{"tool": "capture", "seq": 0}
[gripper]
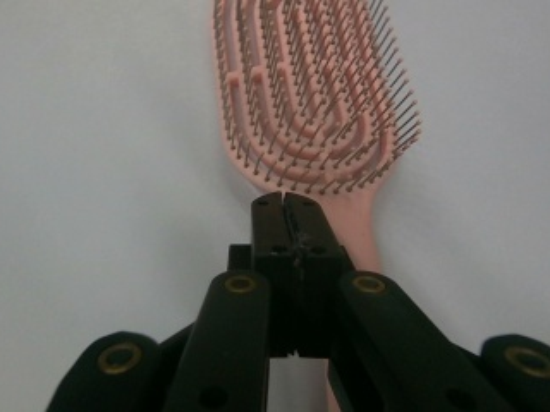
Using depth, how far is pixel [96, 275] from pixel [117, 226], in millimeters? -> 20 mm.
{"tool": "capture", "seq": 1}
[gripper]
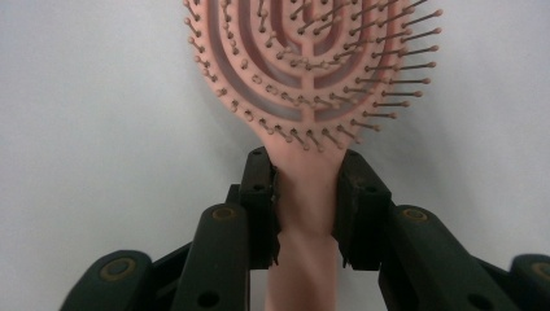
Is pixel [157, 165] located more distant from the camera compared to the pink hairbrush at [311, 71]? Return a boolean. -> True
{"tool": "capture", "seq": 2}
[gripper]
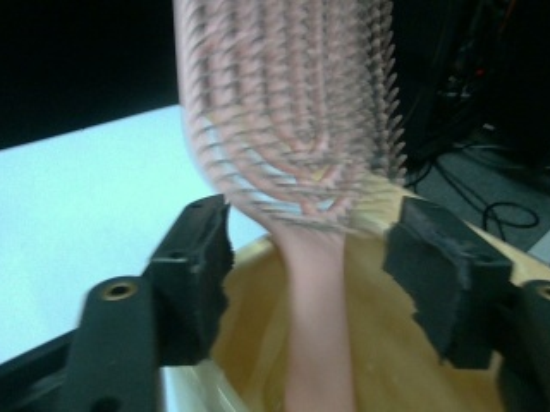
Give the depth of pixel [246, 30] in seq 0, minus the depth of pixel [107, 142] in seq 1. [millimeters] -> 63 mm.
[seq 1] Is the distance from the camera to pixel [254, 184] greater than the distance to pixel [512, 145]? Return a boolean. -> False
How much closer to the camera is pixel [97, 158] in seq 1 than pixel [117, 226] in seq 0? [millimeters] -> 38 mm.
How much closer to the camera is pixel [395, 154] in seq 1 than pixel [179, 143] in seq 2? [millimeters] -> 285 mm.
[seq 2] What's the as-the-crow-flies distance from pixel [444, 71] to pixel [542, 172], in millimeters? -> 710 mm.
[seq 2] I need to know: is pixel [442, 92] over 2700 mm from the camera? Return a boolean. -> False
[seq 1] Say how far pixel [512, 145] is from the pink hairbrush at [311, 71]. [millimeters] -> 98 mm.
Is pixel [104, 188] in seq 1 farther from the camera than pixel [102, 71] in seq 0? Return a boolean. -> False
